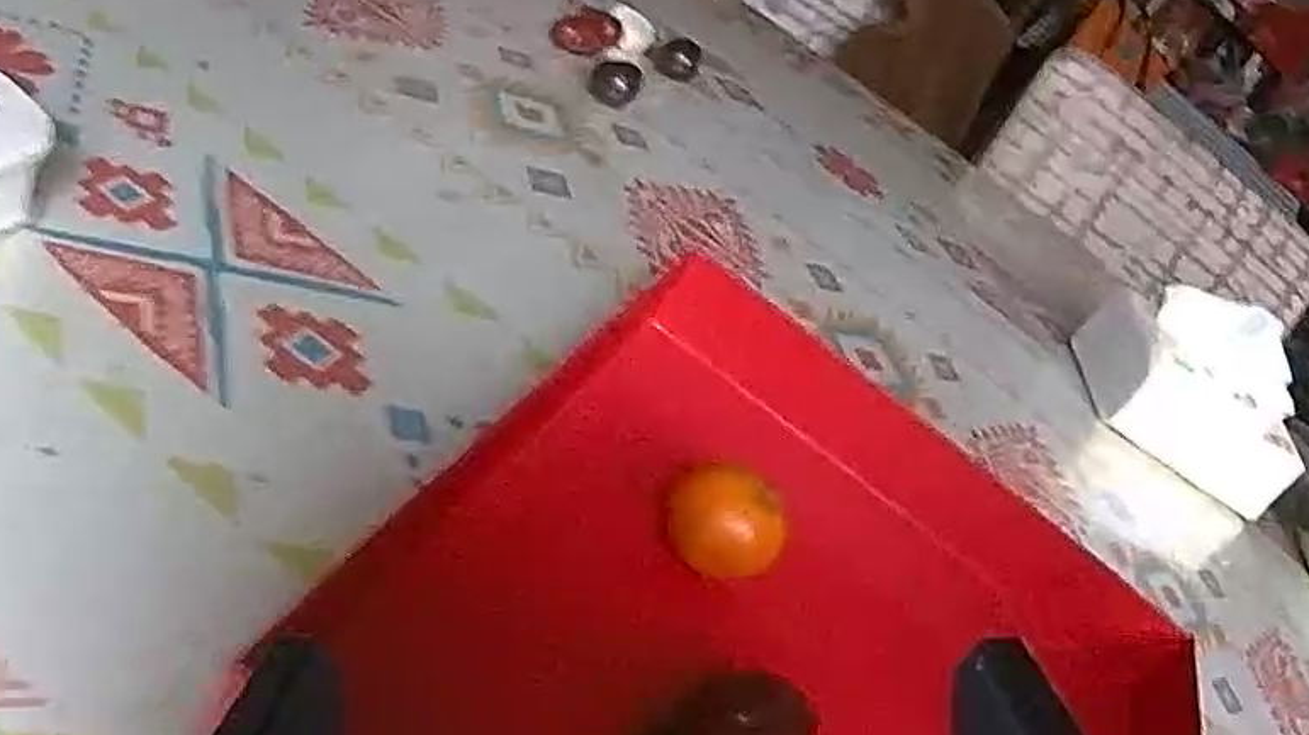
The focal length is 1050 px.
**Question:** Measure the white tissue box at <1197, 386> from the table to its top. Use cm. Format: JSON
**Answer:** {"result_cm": 7.7}

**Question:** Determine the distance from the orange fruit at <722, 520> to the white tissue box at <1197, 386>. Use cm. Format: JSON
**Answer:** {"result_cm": 37.3}

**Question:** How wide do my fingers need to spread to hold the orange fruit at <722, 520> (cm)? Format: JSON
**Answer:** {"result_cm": 3.2}

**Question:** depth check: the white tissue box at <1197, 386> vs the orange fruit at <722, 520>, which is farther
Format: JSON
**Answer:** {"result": "white tissue box"}

